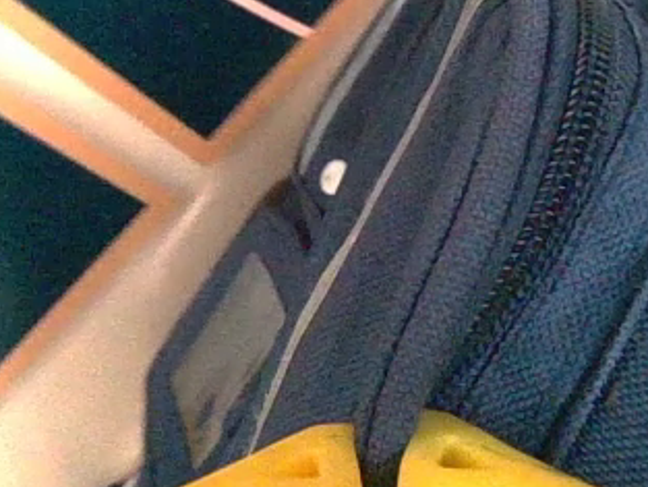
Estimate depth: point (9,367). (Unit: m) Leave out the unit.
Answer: 0.425
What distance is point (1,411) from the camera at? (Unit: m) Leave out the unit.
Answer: 0.437
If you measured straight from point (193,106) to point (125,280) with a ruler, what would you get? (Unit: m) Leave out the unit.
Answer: 0.101
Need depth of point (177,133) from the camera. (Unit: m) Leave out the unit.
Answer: 0.392
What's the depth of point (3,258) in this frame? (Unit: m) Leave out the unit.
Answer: 0.385
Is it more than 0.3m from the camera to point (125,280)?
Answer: Yes
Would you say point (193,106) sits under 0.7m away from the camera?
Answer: Yes
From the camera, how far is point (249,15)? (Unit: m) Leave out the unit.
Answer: 0.373
